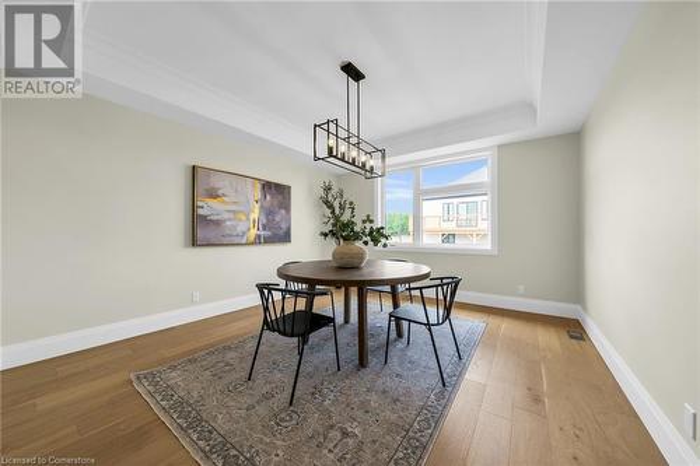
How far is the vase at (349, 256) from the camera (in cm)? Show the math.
Edges: (331, 254), (368, 254)
Real size ≈ 32.4 cm
Apparent size = 368 − 331 = 37 px
Focal length ≈ 260 px
Depth = focal length × real size ÷ apparent size = 260 × 32.4 ÷ 37 = 227.7 cm
